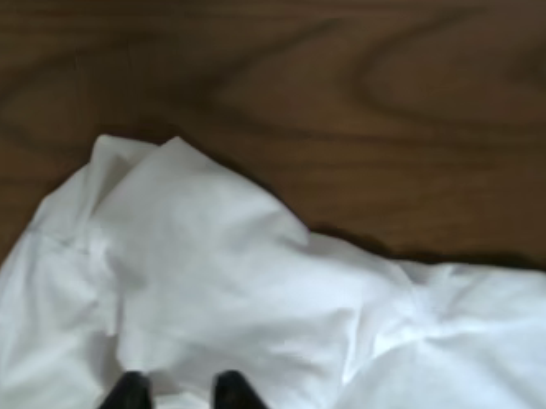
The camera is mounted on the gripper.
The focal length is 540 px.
pixel column 102, row 330 distance from lens = 10 in
dist pixel column 477, row 303 to pixel column 260, row 114 = 6 in
farther from camera (pixel column 477, row 303 vs pixel column 64, row 408) = pixel column 477, row 303
pixel column 438, row 199 camera distance = 12 in
pixel column 252, row 22 range from camera = 12 in
pixel column 260, row 114 distance from lens = 12 in
pixel column 122, row 143 depth value = 11 in
